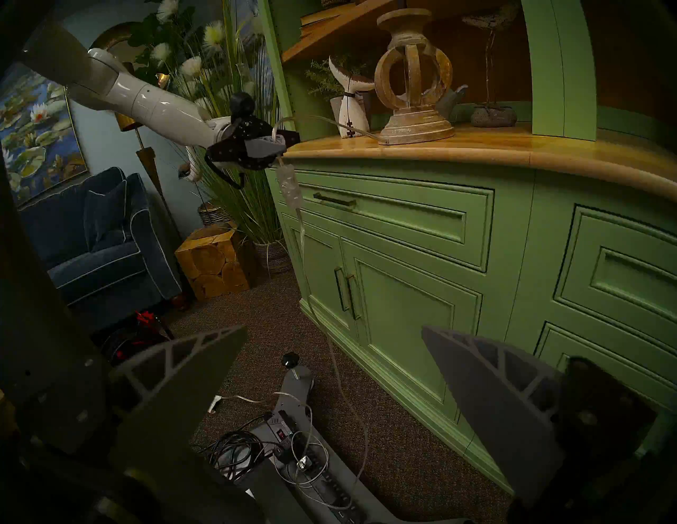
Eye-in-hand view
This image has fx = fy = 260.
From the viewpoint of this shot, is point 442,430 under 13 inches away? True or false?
False.
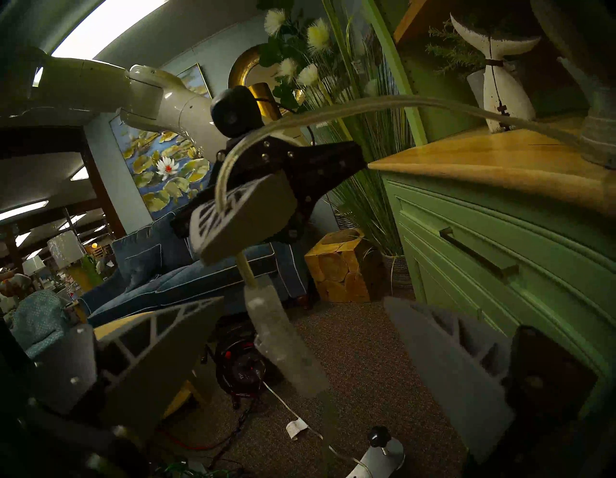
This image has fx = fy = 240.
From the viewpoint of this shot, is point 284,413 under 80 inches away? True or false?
True.
